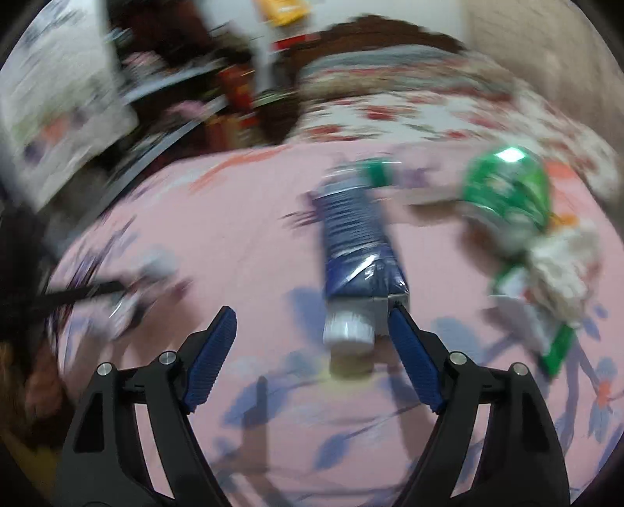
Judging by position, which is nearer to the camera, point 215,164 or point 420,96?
point 215,164

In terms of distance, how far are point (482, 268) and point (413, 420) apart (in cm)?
13.1

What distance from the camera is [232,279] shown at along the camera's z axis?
21.3 cm

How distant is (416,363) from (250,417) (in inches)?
4.43

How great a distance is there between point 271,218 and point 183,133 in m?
1.431

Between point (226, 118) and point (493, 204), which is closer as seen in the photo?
point (493, 204)

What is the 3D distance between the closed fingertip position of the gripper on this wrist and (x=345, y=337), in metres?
0.026

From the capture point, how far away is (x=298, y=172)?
0.351m

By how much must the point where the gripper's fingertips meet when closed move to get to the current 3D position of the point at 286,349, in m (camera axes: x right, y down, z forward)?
(-0.018, 0.032, 0.026)

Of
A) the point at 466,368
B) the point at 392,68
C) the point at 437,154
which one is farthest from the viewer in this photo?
the point at 392,68

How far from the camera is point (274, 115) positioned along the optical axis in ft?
5.587

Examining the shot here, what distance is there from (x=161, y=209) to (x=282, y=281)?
0.331 meters

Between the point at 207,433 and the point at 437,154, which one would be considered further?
the point at 437,154

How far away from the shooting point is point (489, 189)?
15.1cm

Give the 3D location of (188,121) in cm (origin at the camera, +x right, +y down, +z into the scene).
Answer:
(-81.0, -85.2, 127.0)

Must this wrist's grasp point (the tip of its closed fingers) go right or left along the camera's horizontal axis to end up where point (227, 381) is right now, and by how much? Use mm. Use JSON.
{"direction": "left", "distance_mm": 60}

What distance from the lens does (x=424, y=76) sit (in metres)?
0.978

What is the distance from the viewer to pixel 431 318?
147 mm

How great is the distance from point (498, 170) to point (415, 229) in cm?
10.0

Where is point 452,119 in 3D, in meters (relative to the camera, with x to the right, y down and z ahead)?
(0.487, -0.453, 0.635)

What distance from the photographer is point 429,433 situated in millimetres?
95

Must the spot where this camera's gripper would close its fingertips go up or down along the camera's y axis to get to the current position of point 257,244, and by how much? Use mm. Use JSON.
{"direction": "up", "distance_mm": 42}

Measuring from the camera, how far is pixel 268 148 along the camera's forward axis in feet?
1.589

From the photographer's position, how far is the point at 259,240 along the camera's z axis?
0.246 meters

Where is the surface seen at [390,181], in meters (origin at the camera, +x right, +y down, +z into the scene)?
(0.069, -0.061, 0.196)

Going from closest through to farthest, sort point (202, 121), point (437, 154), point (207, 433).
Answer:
1. point (207, 433)
2. point (437, 154)
3. point (202, 121)

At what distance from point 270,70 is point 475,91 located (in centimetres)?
175.9
